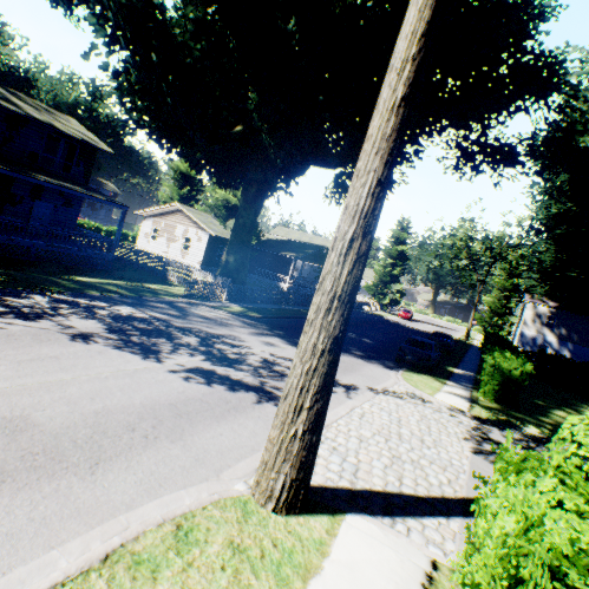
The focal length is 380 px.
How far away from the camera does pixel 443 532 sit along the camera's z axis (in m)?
7.02

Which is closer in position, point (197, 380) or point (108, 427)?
point (108, 427)

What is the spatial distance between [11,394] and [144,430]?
8.52ft

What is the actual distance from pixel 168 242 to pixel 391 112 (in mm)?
38246

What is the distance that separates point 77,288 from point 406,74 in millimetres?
16840

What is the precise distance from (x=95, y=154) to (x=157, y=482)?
27500 millimetres

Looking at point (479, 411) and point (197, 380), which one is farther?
point (479, 411)

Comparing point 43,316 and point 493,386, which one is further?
point 493,386

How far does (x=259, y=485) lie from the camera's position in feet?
20.3

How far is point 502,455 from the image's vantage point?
205 inches

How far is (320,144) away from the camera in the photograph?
74.1 ft

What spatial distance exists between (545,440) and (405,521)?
10.8 metres

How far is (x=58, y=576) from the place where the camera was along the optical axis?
4.07 m

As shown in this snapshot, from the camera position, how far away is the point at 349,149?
27.0 meters

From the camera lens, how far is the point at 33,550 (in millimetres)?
4386

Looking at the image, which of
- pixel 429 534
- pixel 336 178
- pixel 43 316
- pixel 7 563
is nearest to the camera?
pixel 7 563

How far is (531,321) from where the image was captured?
4587 cm

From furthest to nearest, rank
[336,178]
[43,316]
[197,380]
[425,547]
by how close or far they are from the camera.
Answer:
[336,178], [43,316], [197,380], [425,547]

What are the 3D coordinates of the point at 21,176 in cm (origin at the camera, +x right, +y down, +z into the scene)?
(-1418, -616, 1881)

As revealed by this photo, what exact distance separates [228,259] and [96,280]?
9349mm

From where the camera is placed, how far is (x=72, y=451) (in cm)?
615

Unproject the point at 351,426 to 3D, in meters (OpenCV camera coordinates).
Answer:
(1.49, 3.47, 10.45)

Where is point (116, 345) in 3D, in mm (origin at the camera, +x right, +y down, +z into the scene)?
(-5366, 1483, 11394)
